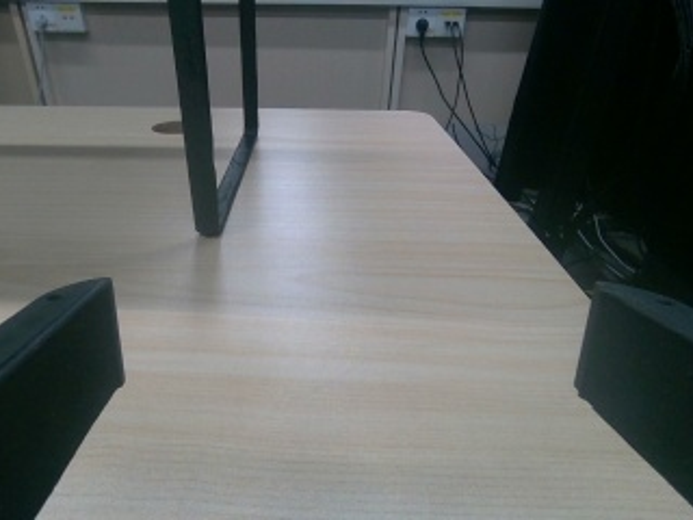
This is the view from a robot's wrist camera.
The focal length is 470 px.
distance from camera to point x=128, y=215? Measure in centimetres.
28.5 cm
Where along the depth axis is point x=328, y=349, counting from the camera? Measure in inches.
7.6 in
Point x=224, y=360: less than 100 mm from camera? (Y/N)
N
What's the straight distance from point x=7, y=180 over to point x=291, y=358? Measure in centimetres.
28.2 cm
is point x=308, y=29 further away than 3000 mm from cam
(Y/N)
N
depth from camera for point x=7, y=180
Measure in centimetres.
32.3 cm
